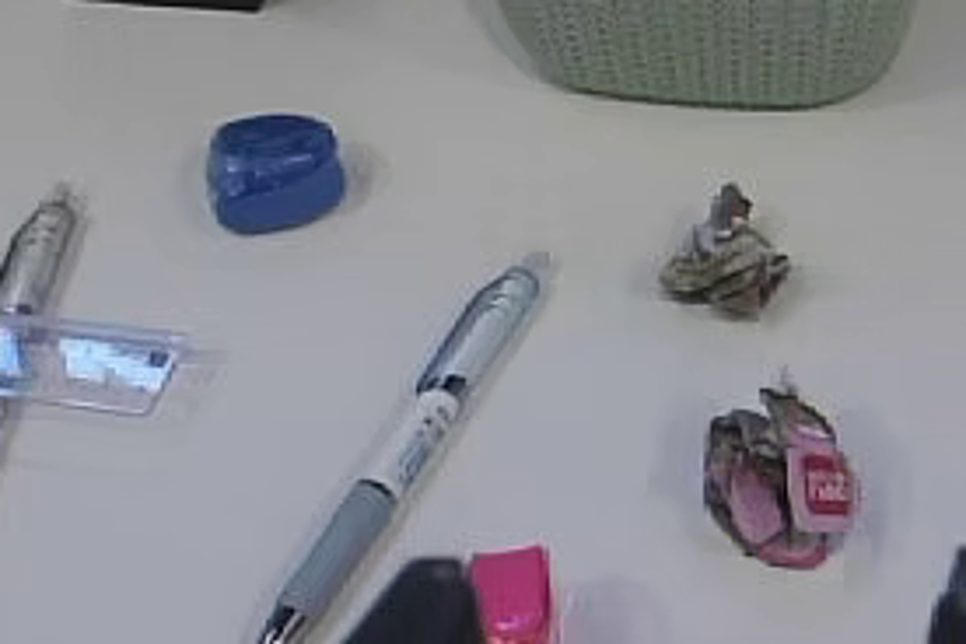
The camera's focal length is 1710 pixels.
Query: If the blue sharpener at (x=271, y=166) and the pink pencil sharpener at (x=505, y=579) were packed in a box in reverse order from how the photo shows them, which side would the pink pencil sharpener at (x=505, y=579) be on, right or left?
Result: left
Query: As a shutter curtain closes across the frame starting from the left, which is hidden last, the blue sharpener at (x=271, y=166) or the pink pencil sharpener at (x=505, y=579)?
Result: the pink pencil sharpener
